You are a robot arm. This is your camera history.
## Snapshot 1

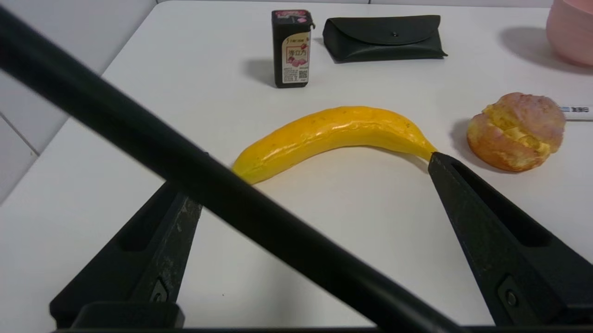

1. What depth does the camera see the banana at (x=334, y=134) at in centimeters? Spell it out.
twenty-eight centimetres
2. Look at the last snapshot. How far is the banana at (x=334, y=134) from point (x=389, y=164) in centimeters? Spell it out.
six centimetres
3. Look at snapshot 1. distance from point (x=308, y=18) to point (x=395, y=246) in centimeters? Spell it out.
twenty-five centimetres
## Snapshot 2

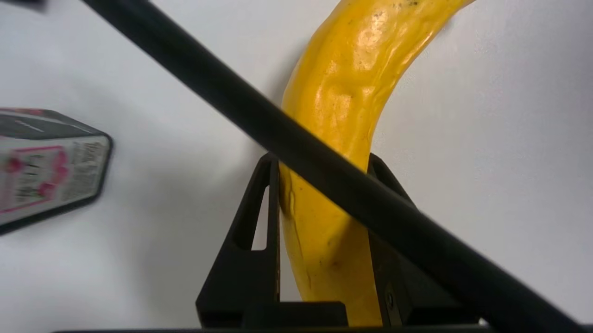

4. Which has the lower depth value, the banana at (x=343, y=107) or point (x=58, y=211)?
the banana at (x=343, y=107)
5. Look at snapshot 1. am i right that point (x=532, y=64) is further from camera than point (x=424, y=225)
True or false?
true
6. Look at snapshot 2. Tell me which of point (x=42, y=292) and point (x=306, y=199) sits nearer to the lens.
point (x=306, y=199)
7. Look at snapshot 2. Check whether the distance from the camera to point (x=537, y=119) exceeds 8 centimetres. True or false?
true
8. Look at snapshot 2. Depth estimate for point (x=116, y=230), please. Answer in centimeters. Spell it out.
eighteen centimetres
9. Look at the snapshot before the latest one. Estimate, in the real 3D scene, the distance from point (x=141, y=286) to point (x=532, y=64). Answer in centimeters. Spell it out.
fifty-five centimetres
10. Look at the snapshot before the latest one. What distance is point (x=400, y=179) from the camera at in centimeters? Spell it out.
twenty-eight centimetres
